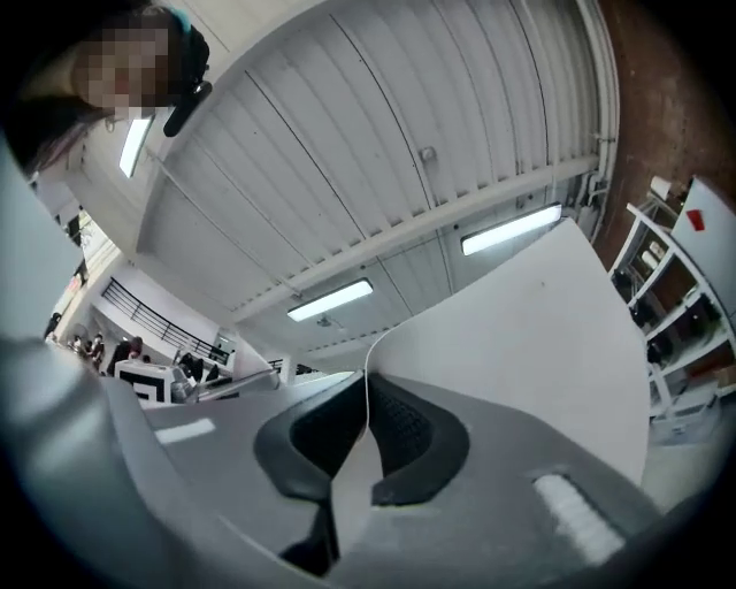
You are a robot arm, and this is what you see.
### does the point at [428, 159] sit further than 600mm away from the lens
yes

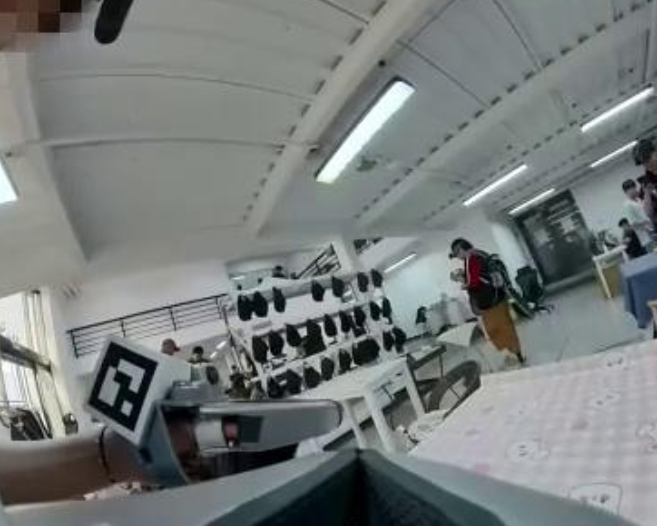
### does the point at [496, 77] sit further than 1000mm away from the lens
yes

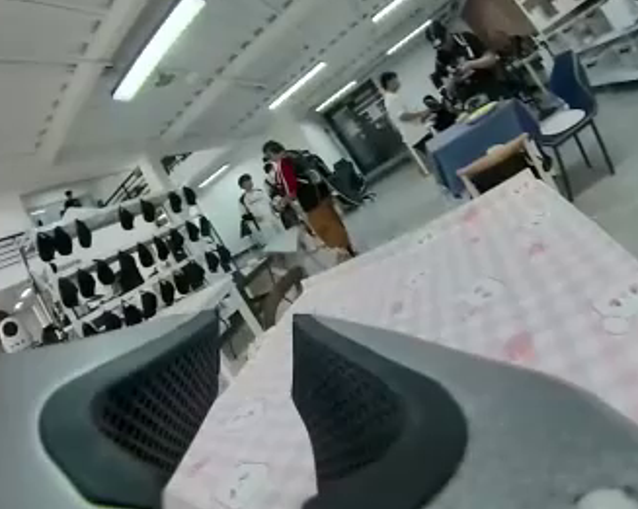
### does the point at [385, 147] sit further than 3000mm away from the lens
yes

